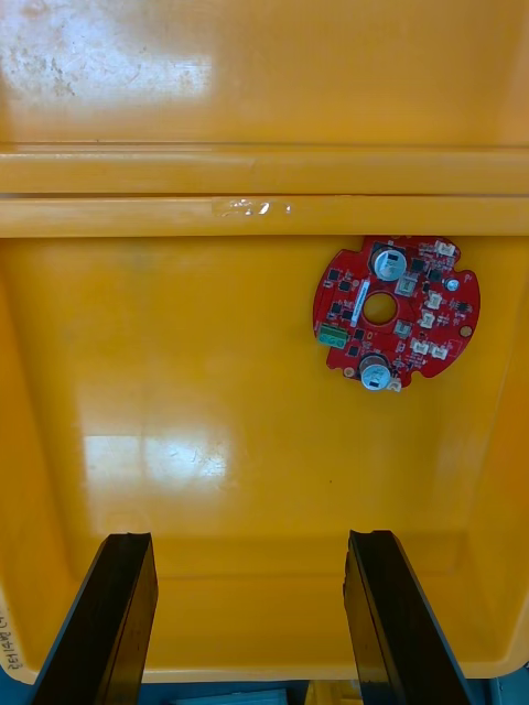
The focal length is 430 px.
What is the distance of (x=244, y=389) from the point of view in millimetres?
274

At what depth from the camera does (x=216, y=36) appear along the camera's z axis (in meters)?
0.20

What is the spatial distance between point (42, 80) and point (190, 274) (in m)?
0.12

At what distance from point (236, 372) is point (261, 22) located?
0.18m

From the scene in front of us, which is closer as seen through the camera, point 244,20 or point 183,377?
point 244,20

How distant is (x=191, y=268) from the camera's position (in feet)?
0.80

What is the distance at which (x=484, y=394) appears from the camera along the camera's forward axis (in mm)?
278

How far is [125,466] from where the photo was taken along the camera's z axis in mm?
297

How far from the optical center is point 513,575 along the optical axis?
0.28 metres

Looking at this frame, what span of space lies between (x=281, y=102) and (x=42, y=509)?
294mm

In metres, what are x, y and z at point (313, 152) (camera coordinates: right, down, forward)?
(0.023, -0.073, 0.167)

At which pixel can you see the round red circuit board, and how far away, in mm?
(388, 312), 249 mm

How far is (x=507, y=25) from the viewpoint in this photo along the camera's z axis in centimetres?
20.2

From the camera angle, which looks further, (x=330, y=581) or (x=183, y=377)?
(x=330, y=581)

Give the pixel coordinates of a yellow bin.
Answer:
(165, 441)

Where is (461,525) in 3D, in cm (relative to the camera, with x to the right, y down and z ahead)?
(15.5, 13.8, 32.1)

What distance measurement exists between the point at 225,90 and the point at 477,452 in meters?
0.27

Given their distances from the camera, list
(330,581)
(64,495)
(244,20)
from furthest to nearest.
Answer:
1. (330,581)
2. (64,495)
3. (244,20)

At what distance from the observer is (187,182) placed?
168 millimetres
